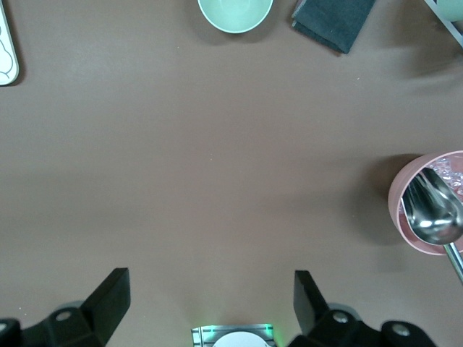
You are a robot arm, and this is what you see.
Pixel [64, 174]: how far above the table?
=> around 0.0 centimeters
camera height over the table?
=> around 53.6 centimeters
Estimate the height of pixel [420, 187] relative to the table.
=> around 4.9 centimeters
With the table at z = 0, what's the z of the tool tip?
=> around 39.5 centimeters
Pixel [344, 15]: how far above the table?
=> around 2.1 centimeters
